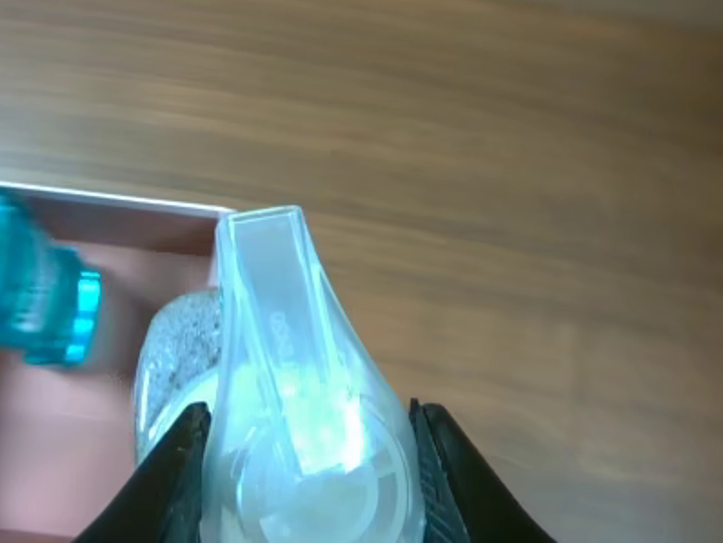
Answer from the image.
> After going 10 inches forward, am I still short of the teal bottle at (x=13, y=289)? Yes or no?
No.
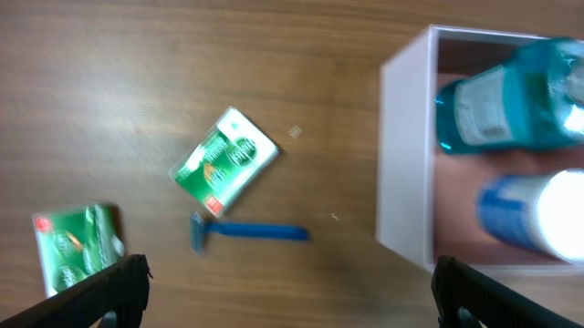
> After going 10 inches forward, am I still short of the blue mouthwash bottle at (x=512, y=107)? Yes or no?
No.
